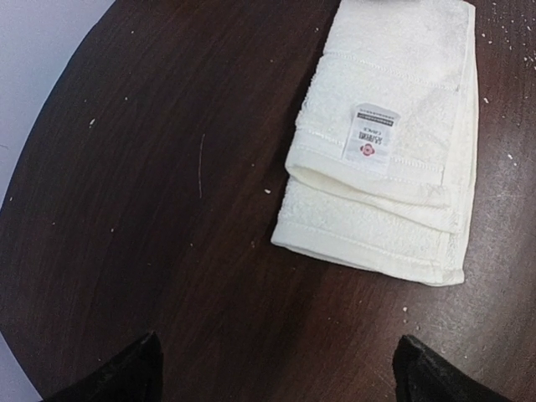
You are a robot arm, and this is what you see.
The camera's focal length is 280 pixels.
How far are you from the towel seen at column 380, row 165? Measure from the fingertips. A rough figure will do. ~13 centimetres
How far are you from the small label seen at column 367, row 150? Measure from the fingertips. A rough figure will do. ~13 centimetres
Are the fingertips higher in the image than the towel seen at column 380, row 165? no
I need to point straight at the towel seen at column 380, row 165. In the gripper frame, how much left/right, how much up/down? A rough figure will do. 7 centimetres right and 4 centimetres up
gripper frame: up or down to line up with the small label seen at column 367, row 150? up
